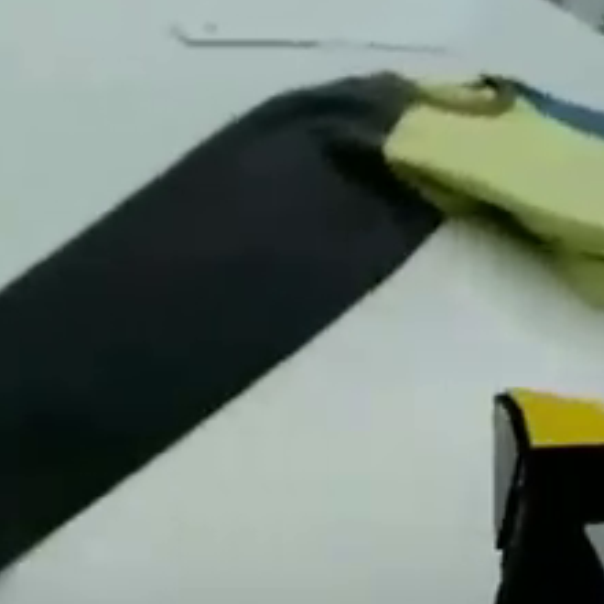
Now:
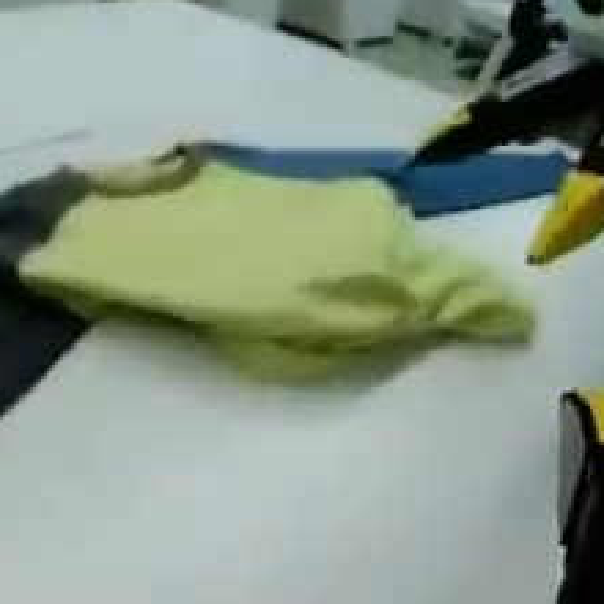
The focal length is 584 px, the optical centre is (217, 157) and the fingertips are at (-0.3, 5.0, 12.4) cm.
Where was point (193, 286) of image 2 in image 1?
[552, 199]
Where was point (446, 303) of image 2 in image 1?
out of view
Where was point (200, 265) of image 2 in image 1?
[546, 184]
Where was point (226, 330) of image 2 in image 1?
[574, 246]
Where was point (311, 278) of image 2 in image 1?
out of view
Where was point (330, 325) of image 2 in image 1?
out of view
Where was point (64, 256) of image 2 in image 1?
[424, 149]
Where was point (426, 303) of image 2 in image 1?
out of view
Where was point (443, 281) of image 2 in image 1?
out of view
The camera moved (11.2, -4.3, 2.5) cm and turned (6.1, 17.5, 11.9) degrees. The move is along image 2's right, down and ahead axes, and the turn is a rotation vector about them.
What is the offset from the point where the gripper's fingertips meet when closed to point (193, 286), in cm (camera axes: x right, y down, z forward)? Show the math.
In image 1: (552, 199)
Lens distortion: too large to triangulate
Depth by eye ≈ 31.1 cm
Right of the camera = (x - centre x) · depth / focal length = (193 - 217) · 31.1 / 584 = -1.3 cm
Down from the camera = (y - centre y) · depth / focal length = (286 - 157) · 31.1 / 584 = 6.9 cm
Offset = (right, down, depth) - fingertips = (-1.3, 6.9, 31.1) - (-0.3, 5.0, 12.4) = (-1.0, 1.9, 18.7) cm
Between the fingers? no
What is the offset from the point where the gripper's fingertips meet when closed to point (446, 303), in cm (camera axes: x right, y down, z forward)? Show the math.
In image 1: out of view, so can't triangulate
Depth by eye ≈ 32.1 cm
Right of the camera ≈ 13.6 cm
Down from the camera ≈ 8.7 cm
Offset = (right, down, depth) - fingertips = (13.6, 8.7, 32.1) - (-0.3, 5.0, 12.4) = (13.9, 3.7, 19.7) cm
Between the fingers? no
